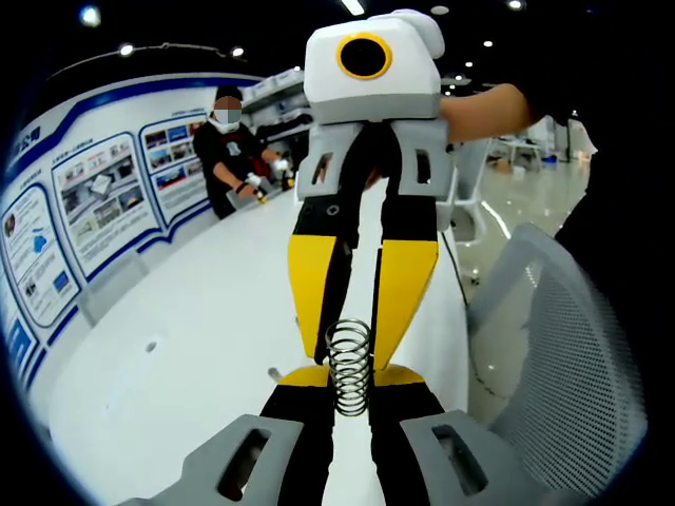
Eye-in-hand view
* **estimated 3D distance, the spot at <280, 133> to the spot at <480, 335>:** 254.3 cm.
* **estimated 3D distance, the spot at <505, 215> to the spot at <396, 139>:** 289.2 cm.
* **estimated 3D distance, the spot at <415, 325> to the spot at <173, 337>:** 48.9 cm.
* **deeper object, the spot at <396, 139> vs the spot at <480, 335>:** The spot at <480, 335>.
* **d_depth(the spot at <173, 337>, the spot at <415, 325>):** 5.5 cm.
* **the spot at <280, 133> depth (from camera):** 212.3 cm.
* **closer to viewer the spot at <505, 215> vs the spot at <316, 83>:** The spot at <316, 83>.
